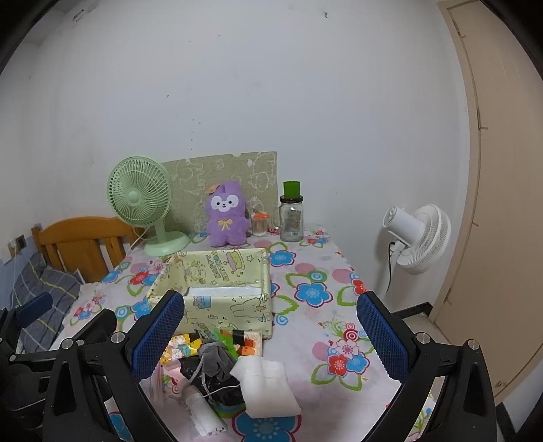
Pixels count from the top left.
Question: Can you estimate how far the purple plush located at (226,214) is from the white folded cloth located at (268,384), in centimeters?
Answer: About 51.6 cm, straight-line.

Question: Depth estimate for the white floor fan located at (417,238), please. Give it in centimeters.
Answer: Approximately 62.9 cm.

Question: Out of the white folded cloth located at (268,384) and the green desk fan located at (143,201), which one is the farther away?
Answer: That would be the green desk fan.

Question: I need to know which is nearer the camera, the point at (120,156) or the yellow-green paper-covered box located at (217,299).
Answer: The yellow-green paper-covered box located at (217,299).

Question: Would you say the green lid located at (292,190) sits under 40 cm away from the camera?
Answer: No

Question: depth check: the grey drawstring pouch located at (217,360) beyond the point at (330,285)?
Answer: No

